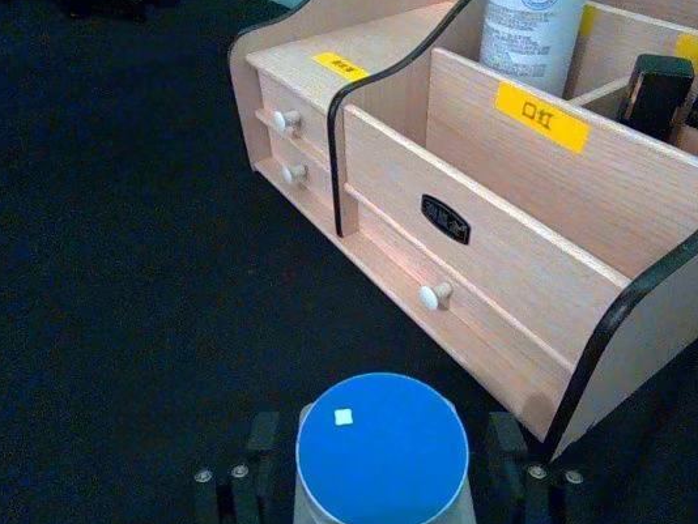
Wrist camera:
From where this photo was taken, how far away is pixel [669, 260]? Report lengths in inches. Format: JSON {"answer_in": 6.0}
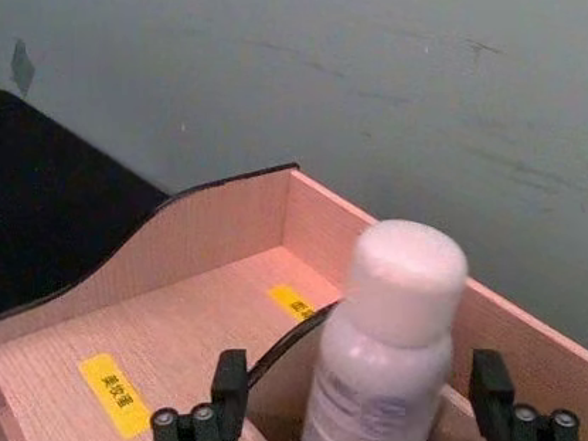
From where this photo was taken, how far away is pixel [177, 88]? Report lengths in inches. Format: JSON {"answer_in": 20.5}
